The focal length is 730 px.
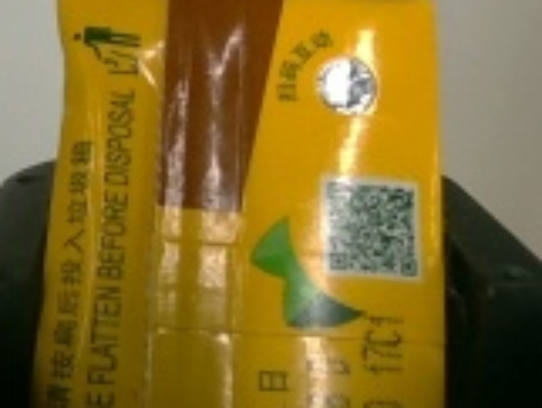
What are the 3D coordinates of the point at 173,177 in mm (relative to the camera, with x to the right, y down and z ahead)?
(-10, -3, 73)

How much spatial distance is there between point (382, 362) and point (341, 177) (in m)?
0.019

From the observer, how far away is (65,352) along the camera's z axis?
0.071 metres

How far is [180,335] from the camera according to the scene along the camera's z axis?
71 mm

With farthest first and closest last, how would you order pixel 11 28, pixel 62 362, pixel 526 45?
1. pixel 11 28
2. pixel 526 45
3. pixel 62 362

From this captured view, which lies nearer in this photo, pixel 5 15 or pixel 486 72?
pixel 486 72

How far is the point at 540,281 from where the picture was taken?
7.8 cm

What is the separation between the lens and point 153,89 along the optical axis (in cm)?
7.5

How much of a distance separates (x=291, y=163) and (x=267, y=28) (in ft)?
0.048

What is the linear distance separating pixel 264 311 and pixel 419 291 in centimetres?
1.6

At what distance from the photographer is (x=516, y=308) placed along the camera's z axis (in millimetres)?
77

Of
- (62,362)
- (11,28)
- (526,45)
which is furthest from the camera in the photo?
(11,28)

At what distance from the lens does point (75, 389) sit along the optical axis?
2.76 inches

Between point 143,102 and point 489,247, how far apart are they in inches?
1.62

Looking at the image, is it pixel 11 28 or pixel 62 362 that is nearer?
pixel 62 362

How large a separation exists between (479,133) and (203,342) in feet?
0.509

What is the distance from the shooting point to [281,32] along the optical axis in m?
0.078

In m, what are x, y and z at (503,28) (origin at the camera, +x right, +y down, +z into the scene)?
(0.061, -0.047, 0.203)

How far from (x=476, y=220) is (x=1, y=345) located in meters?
0.055

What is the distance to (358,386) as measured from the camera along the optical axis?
0.073 metres

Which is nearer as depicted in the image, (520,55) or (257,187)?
(257,187)

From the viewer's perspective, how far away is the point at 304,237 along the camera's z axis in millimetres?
74

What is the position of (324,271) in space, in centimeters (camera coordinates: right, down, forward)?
(0.5, 0.7, 7.4)
